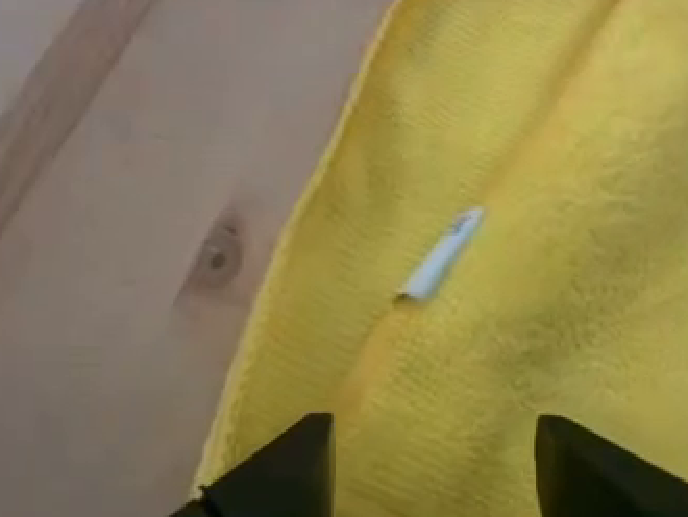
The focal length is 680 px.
<question>Work out how far the gripper fingertips are from the small pale tag.</question>
<answer>38 millimeters.</answer>
